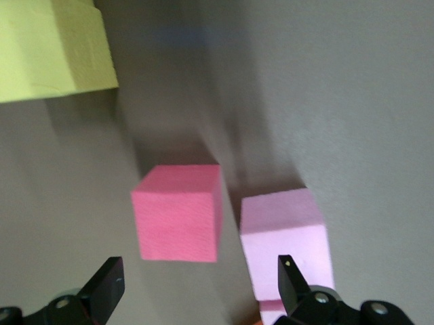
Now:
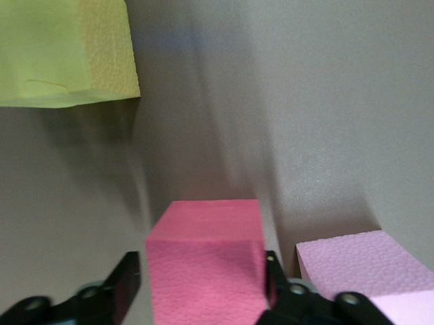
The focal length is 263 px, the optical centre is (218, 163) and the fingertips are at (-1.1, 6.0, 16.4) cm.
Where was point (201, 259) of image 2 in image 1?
[171, 205]
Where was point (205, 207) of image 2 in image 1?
[177, 170]
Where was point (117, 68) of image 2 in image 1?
[96, 69]
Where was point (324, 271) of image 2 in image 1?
[254, 216]
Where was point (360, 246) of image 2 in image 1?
[285, 199]
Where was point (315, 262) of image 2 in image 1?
[251, 210]
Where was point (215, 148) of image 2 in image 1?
[182, 127]
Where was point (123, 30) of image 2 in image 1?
[100, 35]
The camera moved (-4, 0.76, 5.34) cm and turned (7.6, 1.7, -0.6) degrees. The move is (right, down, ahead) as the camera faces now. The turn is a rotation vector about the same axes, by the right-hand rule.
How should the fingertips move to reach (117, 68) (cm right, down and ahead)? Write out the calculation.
Same point in image 1: (96, 69)
Lens distortion: small
With the camera's turn undone = (96, 69) rotated by (-7.6, -1.7, 0.6) degrees = (92, 104)
Parallax in y = 104 - 68 = 36 px
Pixels from centre = 104 - 163 = -59 px
Depth = (focal length * move down - pixels from centre * move ahead) / parallax = (263 * 0.76 - (-59) * 5.34) / 36 = (199.88 - (-315.06)) / 36 = 514.94 / 36 = 14.3 cm
Right of the camera = (x - centre x) * depth / focal length = (117 - 218) * 14.3 / 263 = -5.5 cm
Down from the camera = (y - centre y) * depth / focal length = (68 - 163) * 14.3 / 263 = -5.2 cm
From the fingertips = (right, down, depth) - fingertips = (-5.5, -5.2, 14.3) - (-1.1, 6.0, 16.4) = (-4.4, -11.2, -2.1) cm
Would closing now pinch that exact spot? no
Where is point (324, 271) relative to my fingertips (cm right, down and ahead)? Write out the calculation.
Same point in image 1: (254, 216)
Lens distortion: small
With the camera's turn undone = (254, 216) rotated by (-7.6, -1.7, 0.6) degrees = (246, 254)
Parallax in x = 246 - 324 = -78 px
Pixels from centre = 246 - 218 = 28 px
Depth = (focal length * move right - pixels from centre * move ahead) / parallax = (263 * (-4) - 28 * 5.34) / (-78) = (-1052 - 149.52) / (-78) = -1201.52 / (-78) = 15.4 cm
Right of the camera = (x - centre x) * depth / focal length = (324 - 218) * 15.4 / 263 = 6.2 cm
Down from the camera = (y - centre y) * depth / focal length = (271 - 163) * 15.4 / 263 = 6.3 cm
From the fingertips = (right, down, depth) - fingertips = (6.2, 6.3, 15.4) - (-1.1, 6.0, 16.4) = (7.3, 0.3, -1.0) cm
Would closing now pinch that exact spot? no
